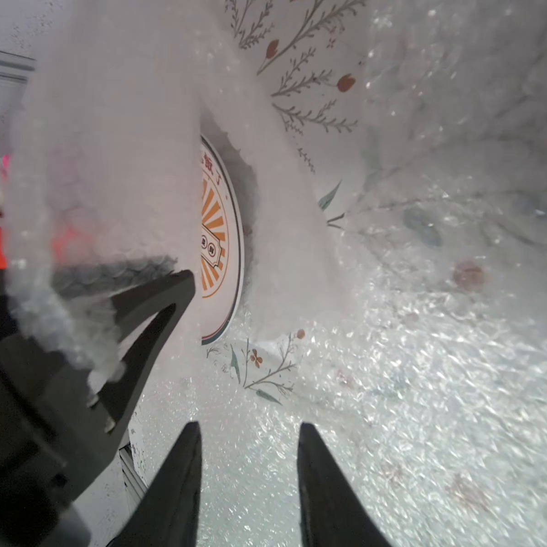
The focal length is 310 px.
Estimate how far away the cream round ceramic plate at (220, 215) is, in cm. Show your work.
Physical size ≈ 13.4 cm
Edge pixels: (221, 334), (222, 164)
Size in the image = √((222 - 221)² + (334 - 164)²) = 170 px
Depth = focal length × physical size / size in the image = 310 × 13.4 / 170 = 24.4 cm
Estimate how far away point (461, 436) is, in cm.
13.8
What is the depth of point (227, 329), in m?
0.267
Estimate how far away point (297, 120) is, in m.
0.183
